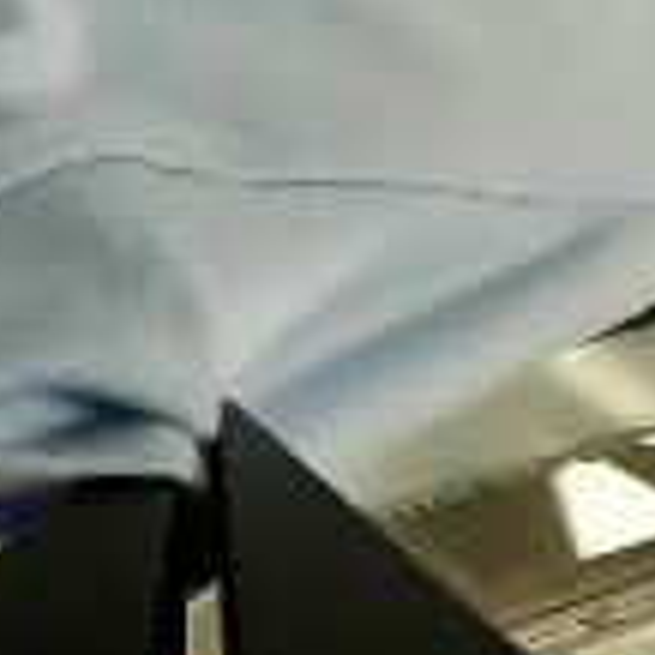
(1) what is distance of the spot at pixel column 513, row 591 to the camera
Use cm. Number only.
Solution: 45.1
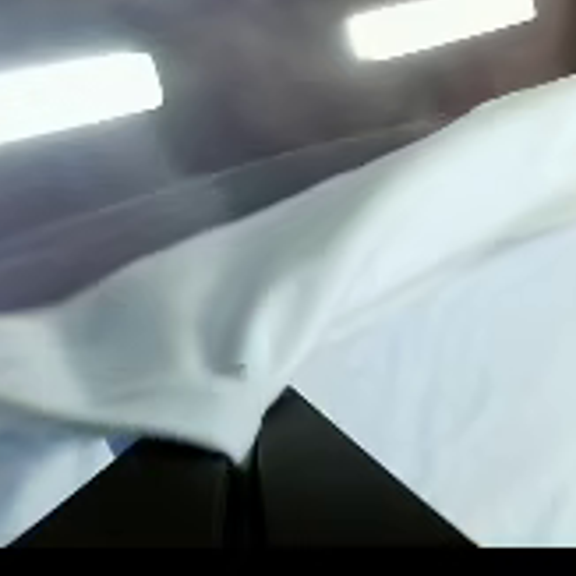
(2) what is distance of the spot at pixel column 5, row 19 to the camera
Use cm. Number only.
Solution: 31.8
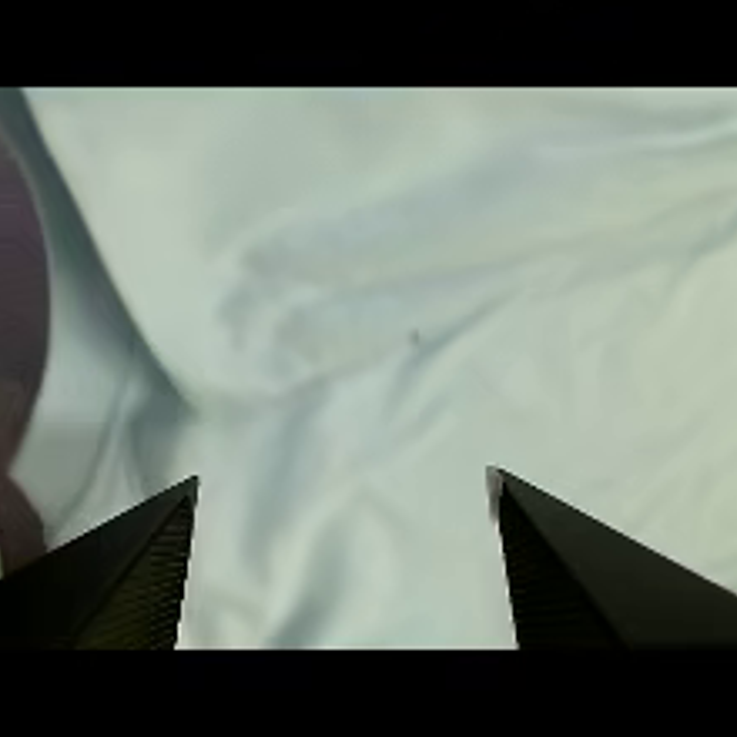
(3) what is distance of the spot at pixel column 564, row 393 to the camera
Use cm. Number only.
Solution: 31.1
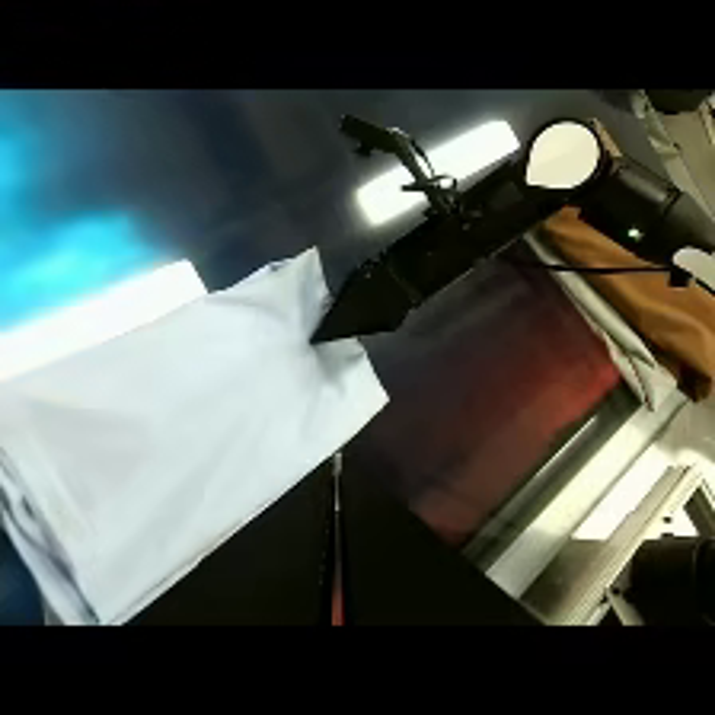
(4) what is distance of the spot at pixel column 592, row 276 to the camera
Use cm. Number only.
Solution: 88.5
